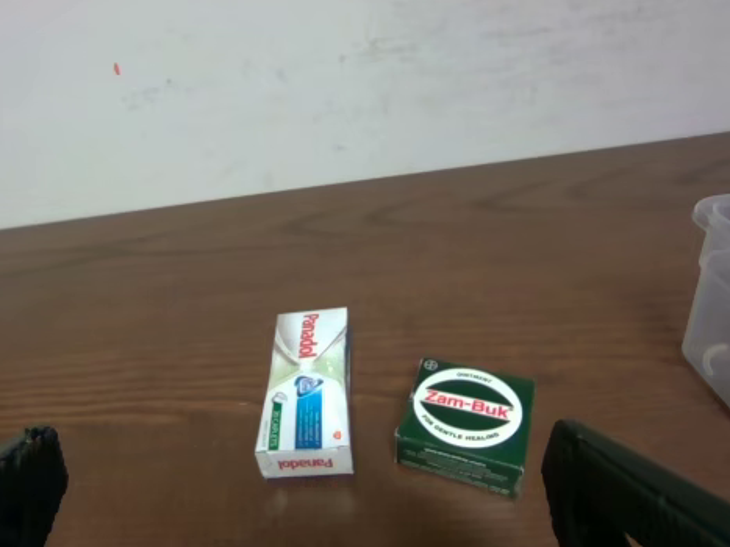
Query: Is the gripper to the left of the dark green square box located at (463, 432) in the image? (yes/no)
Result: yes
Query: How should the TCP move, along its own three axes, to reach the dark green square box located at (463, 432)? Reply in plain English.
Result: The fingertips will meet the dark green square box located at (463, 432) after a gripper-frame move of 3.5 inches right, 4.6 inches down and 5.0 inches forward.
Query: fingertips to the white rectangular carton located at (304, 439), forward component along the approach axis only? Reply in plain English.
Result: Along the tool axis, the white rectangular carton located at (304, 439) sits beyond the tool tip by 5.1 inches.
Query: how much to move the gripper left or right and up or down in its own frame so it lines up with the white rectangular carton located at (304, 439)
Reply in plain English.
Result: To line the gripper up with the white rectangular carton located at (304, 439) in its own frame, it should move 0.3 inches right and 5.0 inches down.
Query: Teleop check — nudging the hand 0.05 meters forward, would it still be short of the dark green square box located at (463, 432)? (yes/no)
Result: yes
